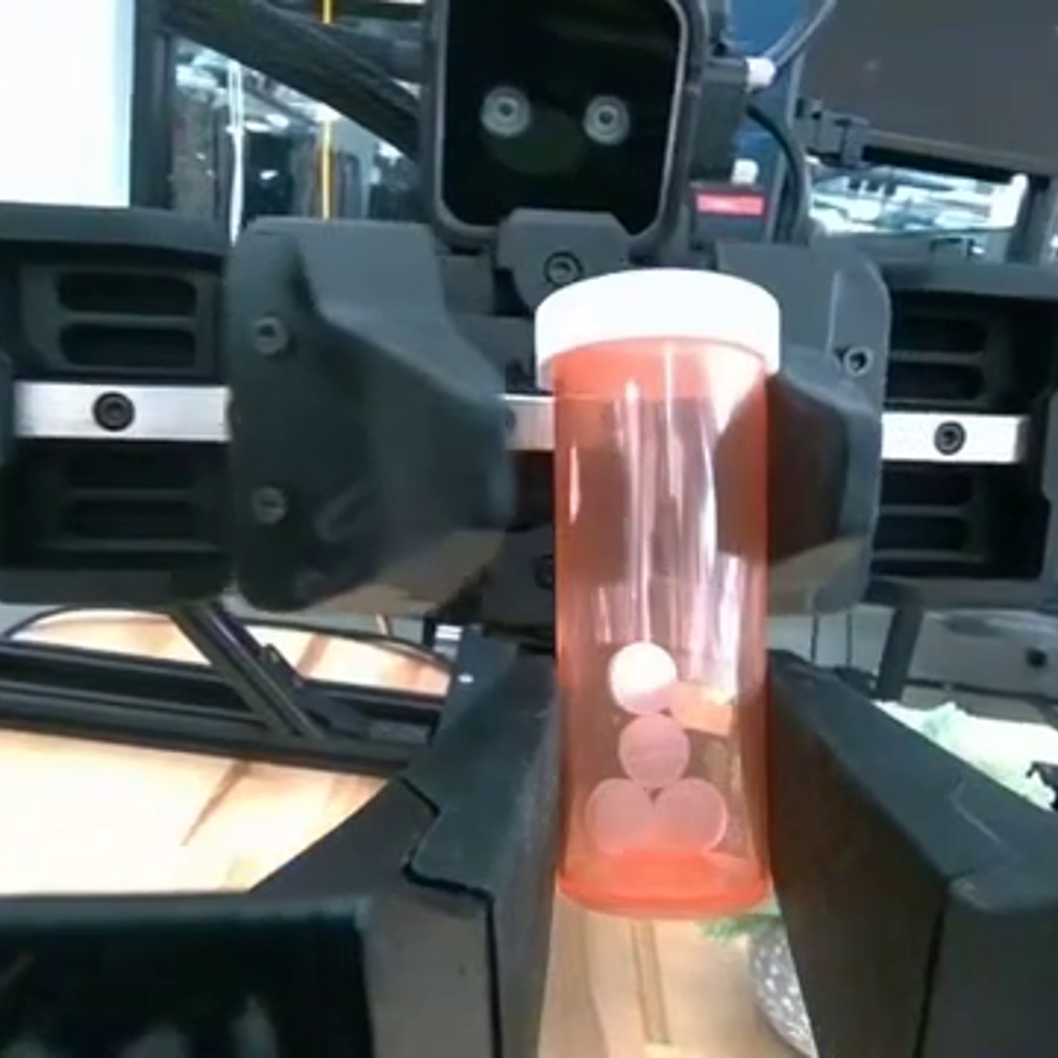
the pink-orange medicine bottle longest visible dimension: 6.6 cm
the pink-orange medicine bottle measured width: 2.2 cm
